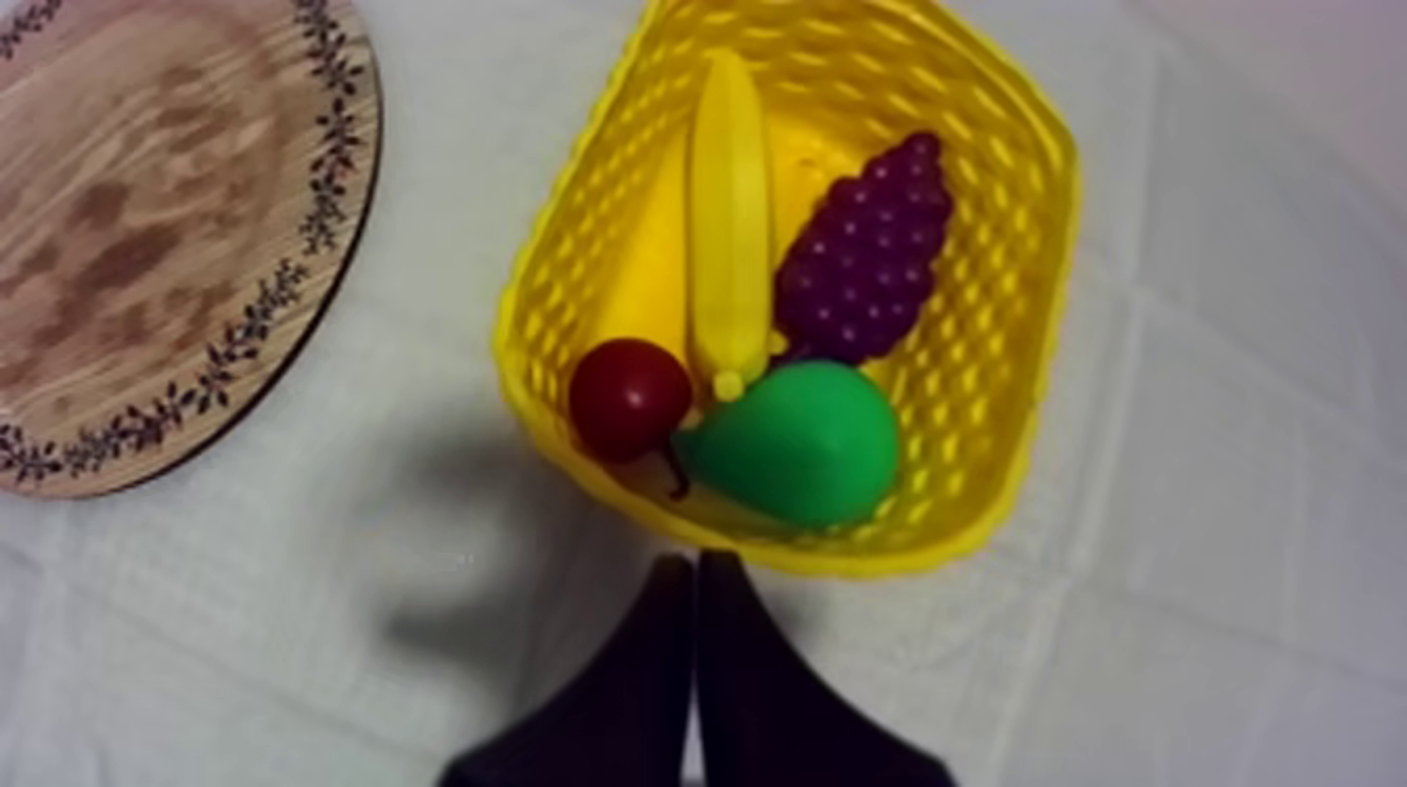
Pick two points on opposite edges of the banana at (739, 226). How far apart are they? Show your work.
True span ≈ 3.4 cm
Opposite edges: (687, 226), (769, 226)
Span in the image = 769 - 687 = 82 px
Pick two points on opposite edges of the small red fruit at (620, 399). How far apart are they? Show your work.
True span ≈ 4.1 cm
Opposite edges: (574, 373), (672, 429)
Span in the image = sqrt((672 - 574)^2 + (429 - 373)^2) = 113 px
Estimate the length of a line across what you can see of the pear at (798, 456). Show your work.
True span ≈ 6.0 cm
Opposite edges: (755, 383), (841, 527)
Span in the image = sqrt((841 - 755)^2 + (527 - 383)^2) = 168 px
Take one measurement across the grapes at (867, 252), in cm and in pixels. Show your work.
True span ≈ 5.9 cm
Opposite edges: (807, 222), (935, 286)
Span in the image = sqrt((935 - 807)^2 + (286 - 222)^2) = 143 px
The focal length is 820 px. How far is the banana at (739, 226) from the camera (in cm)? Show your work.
Distance = focal length * true span / span in the image = 820 * 3.4 / 82 = 34.0 cm
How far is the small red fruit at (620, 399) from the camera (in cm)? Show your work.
Distance = focal length * true span / span in the image = 820 * 4.1 / 113 = 29.8 cm
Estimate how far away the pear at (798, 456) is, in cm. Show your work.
Distance = focal length * true span / span in the image = 820 * 6.0 / 168 = 29.3 cm
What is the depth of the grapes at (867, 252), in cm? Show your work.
Distance = focal length * true span / span in the image = 820 * 5.9 / 143 = 33.8 cm
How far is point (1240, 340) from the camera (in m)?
0.419
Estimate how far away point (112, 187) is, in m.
0.299
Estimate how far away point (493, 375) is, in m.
0.326
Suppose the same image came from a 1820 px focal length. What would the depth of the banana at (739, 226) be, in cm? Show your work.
Distance = focal length * true span / span in the image = 1820 * 3.4 / 82 = 75.5 cm
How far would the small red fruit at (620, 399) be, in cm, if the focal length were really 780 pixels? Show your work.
Distance = focal length * true span / span in the image = 780 * 4.1 / 113 = 28.3 cm
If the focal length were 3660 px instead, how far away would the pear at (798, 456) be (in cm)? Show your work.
Distance = focal length * true span / span in the image = 3660 * 6.0 / 168 = 130.7 cm
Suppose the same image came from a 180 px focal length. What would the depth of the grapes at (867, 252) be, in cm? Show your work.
Distance = focal length * true span / span in the image = 180 * 5.9 / 143 = 7.4 cm
